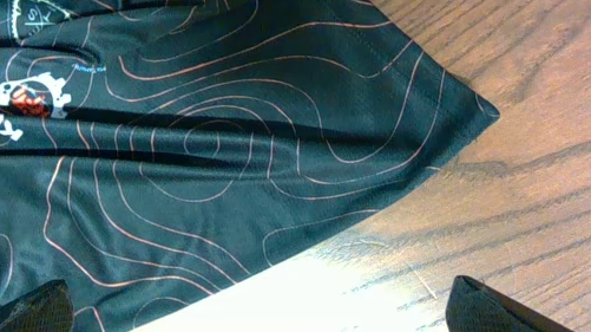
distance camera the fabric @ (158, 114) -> 9 in
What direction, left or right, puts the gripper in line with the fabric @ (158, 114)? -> left
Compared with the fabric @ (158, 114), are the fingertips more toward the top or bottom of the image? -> bottom
